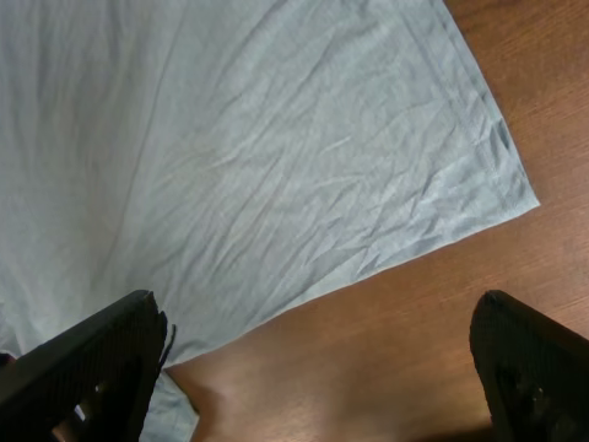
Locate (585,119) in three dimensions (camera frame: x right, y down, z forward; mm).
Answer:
(206, -72, 268)

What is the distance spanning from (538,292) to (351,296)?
6.06 inches

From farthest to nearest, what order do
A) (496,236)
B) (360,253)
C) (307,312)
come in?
(307,312) > (360,253) > (496,236)

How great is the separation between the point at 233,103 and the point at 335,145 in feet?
0.338

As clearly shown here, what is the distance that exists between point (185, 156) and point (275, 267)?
0.139 metres

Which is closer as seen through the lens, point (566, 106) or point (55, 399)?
point (55, 399)

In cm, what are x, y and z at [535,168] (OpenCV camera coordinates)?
(18.1, -3.9, 28.7)

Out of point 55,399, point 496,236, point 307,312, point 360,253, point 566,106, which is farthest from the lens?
point 307,312

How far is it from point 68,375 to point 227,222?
327 mm

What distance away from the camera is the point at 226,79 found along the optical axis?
1.189ft

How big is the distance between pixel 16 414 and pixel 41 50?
48.5cm

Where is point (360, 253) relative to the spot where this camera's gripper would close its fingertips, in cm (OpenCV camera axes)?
(5.3, -0.6, 25.6)

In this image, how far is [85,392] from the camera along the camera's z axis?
75 mm

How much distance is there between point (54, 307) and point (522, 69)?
1.872 feet

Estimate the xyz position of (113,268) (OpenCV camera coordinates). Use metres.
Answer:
(-0.205, 0.054, 0.465)

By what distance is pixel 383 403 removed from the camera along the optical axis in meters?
0.378

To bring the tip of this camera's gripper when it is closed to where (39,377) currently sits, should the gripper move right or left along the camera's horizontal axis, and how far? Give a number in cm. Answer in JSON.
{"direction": "left", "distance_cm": 4.4}

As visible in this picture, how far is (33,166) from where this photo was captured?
1.561 feet

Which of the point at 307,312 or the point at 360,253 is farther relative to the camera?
the point at 307,312

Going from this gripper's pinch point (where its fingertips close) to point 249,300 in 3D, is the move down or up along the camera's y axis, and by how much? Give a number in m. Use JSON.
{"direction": "down", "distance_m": 0.046}

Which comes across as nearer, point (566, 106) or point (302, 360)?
point (566, 106)

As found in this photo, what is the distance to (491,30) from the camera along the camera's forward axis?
27.7 cm

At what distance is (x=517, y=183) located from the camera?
29.0 cm

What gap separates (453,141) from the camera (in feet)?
0.993

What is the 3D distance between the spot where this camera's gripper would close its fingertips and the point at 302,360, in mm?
325

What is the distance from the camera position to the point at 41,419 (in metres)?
0.064

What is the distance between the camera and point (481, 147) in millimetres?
295
